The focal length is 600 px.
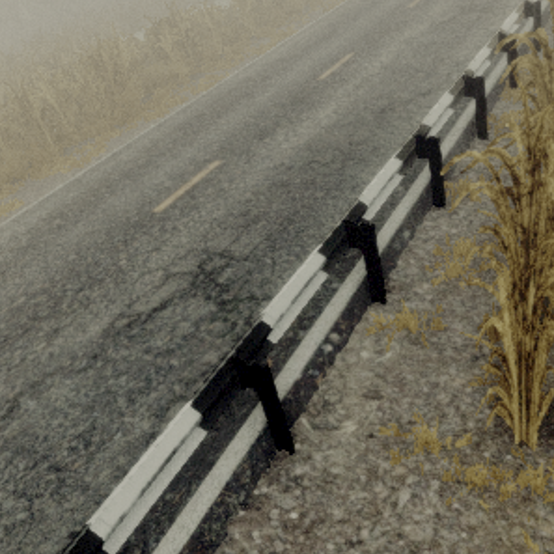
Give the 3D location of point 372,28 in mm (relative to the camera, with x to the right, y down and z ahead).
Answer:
(2394, -6368, 15906)

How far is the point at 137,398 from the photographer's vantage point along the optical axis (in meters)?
5.27

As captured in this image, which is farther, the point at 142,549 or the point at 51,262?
the point at 51,262

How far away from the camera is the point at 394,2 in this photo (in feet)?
59.9

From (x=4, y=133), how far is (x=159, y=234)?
845cm

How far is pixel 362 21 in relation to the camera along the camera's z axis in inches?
675

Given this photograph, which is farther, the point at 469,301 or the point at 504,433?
the point at 469,301

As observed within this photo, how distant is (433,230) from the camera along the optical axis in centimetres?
695

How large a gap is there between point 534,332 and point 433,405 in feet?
4.26

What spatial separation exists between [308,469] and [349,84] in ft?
30.4

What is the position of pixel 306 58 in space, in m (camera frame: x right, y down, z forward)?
(0.68, -5.33, 15.01)

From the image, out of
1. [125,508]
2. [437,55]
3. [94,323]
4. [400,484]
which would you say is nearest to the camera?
[125,508]

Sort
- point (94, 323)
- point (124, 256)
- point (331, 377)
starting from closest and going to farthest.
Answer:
point (331, 377)
point (94, 323)
point (124, 256)

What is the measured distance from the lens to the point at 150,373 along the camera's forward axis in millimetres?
5528

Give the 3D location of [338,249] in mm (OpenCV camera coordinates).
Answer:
(562, -253, 5700)

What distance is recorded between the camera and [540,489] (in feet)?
12.5

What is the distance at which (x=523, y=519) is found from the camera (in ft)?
12.3

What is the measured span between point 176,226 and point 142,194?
175 cm

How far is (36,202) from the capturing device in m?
11.1

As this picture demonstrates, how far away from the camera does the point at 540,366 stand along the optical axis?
12.2 feet

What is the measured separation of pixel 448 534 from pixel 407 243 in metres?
3.65

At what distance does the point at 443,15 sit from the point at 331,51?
2.84m
